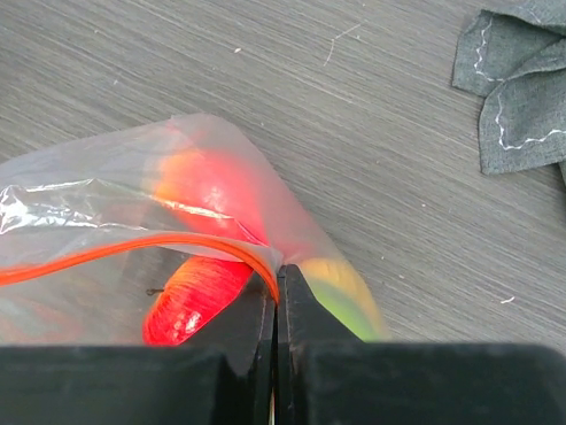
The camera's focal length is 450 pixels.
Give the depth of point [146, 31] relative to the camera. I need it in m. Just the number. 0.413
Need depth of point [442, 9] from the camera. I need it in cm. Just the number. 42.6
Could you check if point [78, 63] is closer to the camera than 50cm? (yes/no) yes
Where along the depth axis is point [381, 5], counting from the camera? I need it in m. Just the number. 0.425
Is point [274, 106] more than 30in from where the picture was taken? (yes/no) no
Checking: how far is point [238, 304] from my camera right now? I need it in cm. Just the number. 10.5
